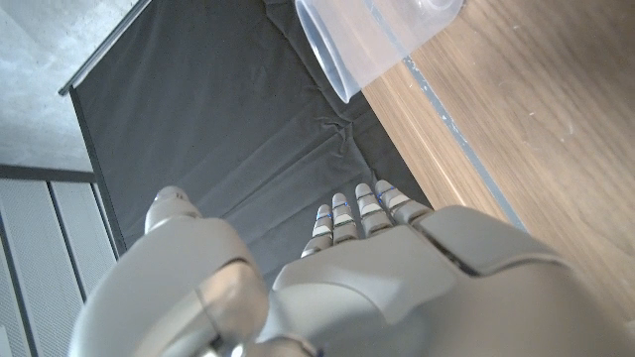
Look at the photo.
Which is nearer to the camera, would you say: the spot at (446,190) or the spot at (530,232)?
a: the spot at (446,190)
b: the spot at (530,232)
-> b
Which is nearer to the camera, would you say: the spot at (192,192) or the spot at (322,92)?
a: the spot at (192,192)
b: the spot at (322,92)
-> b
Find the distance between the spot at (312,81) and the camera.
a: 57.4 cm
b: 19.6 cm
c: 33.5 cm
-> a
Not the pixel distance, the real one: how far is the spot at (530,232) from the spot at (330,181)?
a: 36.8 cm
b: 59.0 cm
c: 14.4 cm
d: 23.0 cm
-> a
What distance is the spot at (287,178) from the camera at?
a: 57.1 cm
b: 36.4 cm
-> a
